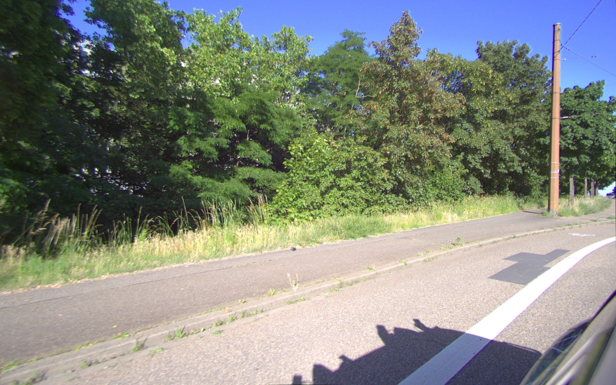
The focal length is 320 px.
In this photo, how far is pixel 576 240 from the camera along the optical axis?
9870mm

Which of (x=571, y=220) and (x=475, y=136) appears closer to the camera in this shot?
(x=571, y=220)

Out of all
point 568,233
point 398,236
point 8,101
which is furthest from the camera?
point 568,233

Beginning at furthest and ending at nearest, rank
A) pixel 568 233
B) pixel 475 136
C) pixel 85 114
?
1. pixel 475 136
2. pixel 85 114
3. pixel 568 233

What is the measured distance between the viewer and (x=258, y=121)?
802 inches

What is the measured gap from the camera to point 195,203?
50.9ft

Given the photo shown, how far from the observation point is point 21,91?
648cm

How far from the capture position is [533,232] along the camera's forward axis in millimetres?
12004

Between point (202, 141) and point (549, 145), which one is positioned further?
point (549, 145)

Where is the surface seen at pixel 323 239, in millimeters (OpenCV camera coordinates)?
(528, 1325, 8631)

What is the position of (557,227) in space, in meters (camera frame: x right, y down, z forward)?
(10.70, 1.56, 13.43)

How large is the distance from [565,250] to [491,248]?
5.75 ft

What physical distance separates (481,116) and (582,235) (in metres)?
14.0

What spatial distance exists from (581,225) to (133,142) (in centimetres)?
2321

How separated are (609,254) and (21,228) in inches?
671

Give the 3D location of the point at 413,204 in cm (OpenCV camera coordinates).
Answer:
(544, 76, 1585)

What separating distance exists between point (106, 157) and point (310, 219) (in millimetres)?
10776

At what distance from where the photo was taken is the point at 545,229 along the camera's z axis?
1265 centimetres

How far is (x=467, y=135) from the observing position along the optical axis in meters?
21.4

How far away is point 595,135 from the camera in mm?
20820

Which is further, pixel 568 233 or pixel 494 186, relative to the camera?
pixel 494 186

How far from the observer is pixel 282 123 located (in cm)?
2104

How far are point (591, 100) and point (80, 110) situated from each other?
3247cm
